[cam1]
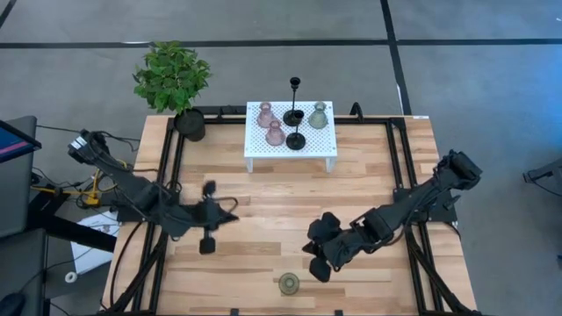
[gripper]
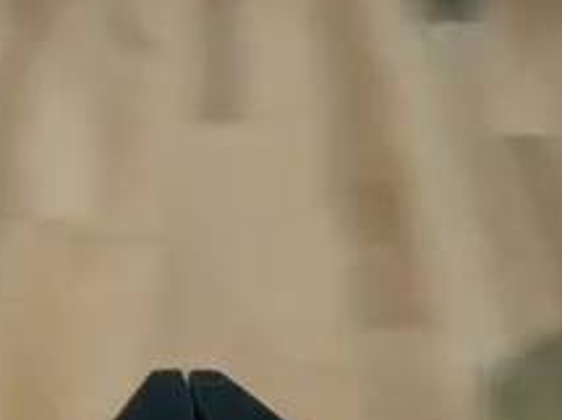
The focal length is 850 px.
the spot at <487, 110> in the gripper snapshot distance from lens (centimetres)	55.3
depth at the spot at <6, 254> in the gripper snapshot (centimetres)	44.9
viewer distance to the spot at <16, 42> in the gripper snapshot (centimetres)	58.3
